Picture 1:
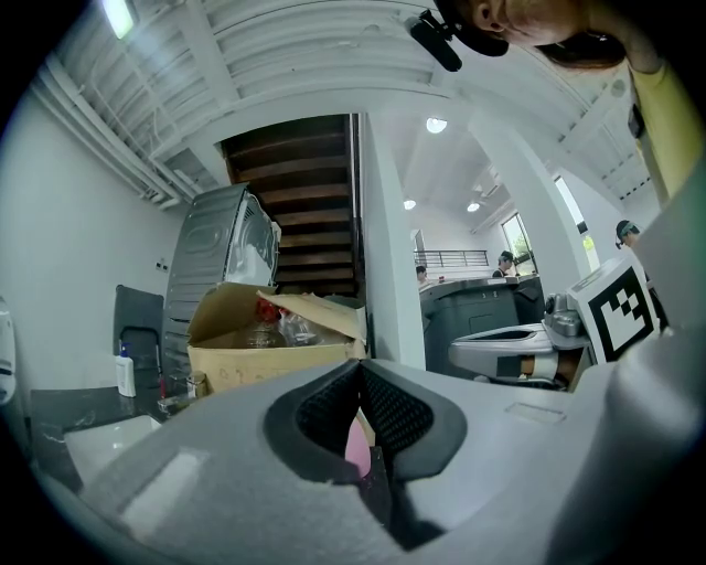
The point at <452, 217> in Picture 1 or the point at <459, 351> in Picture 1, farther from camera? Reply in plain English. The point at <452, 217> in Picture 1, I'd say.
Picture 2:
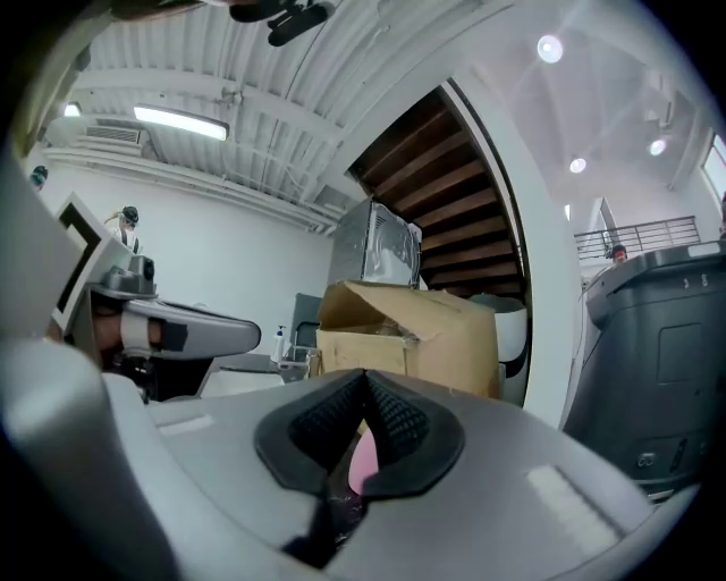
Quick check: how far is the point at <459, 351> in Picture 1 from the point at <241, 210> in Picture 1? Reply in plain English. Best guess: 110.4 centimetres.
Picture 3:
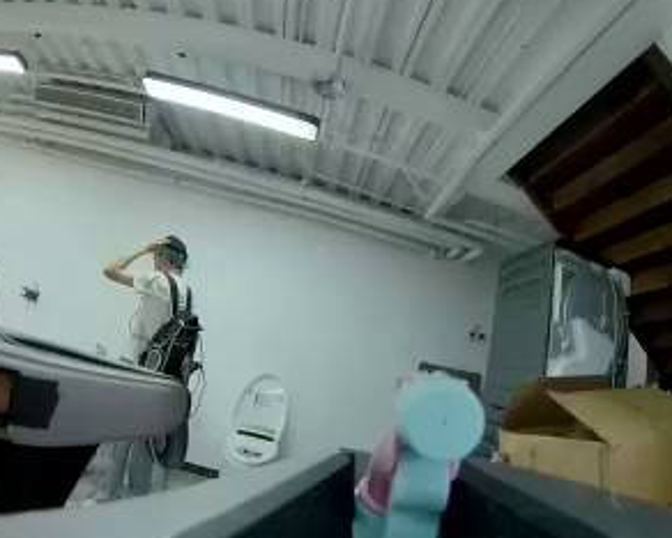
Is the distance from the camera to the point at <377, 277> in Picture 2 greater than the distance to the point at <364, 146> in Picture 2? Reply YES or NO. NO
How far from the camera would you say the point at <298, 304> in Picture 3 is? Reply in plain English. About 310.2 centimetres from the camera.
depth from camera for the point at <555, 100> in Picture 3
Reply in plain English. Depth: 141.4 centimetres.
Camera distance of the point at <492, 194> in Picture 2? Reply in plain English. 115.5 centimetres from the camera.
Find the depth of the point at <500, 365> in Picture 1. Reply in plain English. The point at <500, 365> in Picture 1 sits about 9.8 centimetres away.
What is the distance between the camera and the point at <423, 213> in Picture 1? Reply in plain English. About 669.6 centimetres from the camera.
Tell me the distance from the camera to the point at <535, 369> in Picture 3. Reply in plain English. Around 132.7 centimetres.
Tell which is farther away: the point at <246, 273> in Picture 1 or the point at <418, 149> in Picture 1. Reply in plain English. The farther one is the point at <418, 149> in Picture 1.
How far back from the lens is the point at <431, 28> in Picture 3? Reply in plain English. Close to 155.1 centimetres.
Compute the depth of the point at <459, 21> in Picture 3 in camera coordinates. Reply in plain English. 147.3 centimetres or so.
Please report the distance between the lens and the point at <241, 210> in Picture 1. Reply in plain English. 80.0 centimetres.
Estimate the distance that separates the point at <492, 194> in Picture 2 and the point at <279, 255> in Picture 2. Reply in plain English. About 272.0 centimetres.
